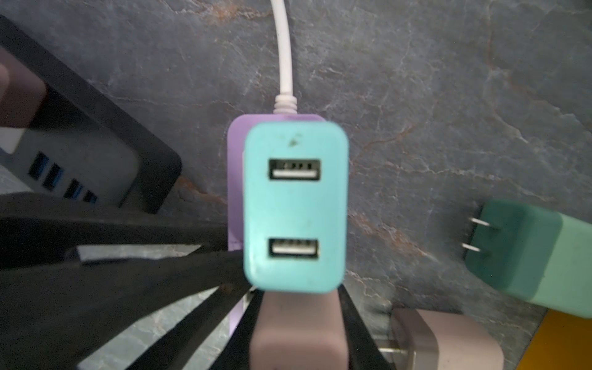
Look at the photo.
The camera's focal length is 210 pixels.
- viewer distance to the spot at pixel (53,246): 6.9 centimeters
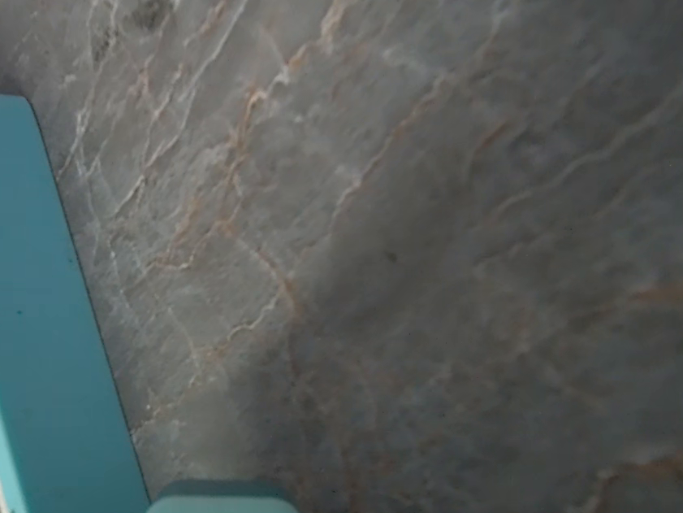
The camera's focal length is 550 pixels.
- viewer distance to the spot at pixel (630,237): 7.8 centimeters
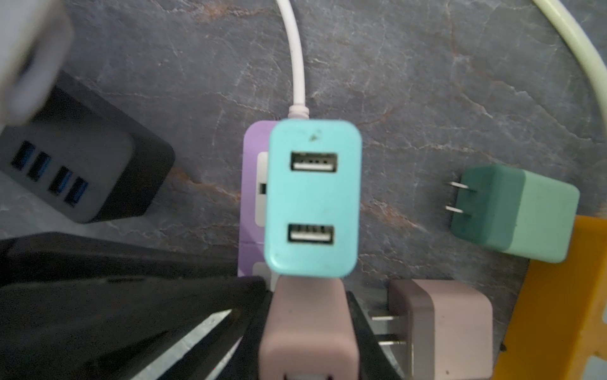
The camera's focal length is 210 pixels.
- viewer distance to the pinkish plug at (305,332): 5.6 centimeters
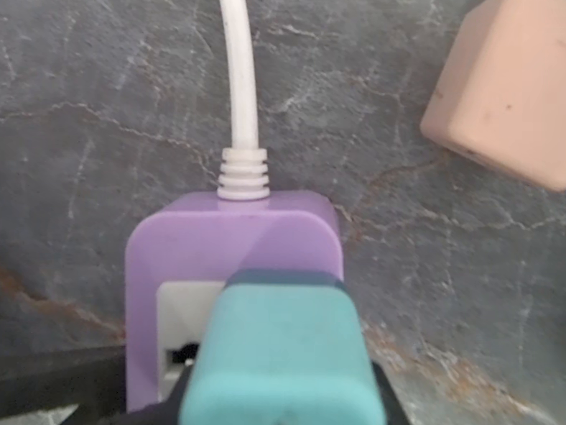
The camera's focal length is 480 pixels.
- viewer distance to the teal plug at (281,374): 6.7 centimeters
